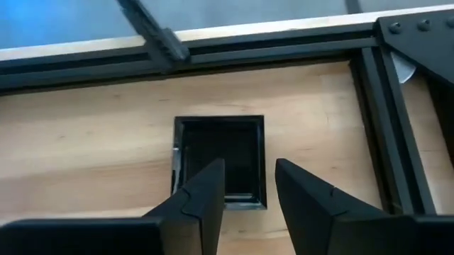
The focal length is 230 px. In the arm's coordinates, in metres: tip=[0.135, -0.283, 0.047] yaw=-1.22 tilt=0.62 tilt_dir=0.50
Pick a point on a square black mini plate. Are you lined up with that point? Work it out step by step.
Square black mini plate: at (220, 153)
Spot straight below the gripper: (254, 172)
Gap right in the image ≈ -0.024 m
Gap up in the image ≈ 0.014 m
Image right, in the arm's axes = (cos(yaw), sin(yaw)) = (cos(-1.22), sin(-1.22)) = (0.344, -0.939)
Image up, in the arm's axes = (-sin(yaw), cos(yaw)) = (0.939, 0.344)
Move = gap right * image right + gap up * image up = -0.024 * (0.344, -0.939) + 0.014 * (0.939, 0.344) = (0.005, 0.027) m
Target = tip + move = (0.135, -0.283) + (0.005, 0.027) = (0.140, -0.256) m
Length of the move = sqrt(0.005^2 + 0.027^2) = 0.027 m
Lined up (within 0.02 m)? 0.027 >= 0.02, so no
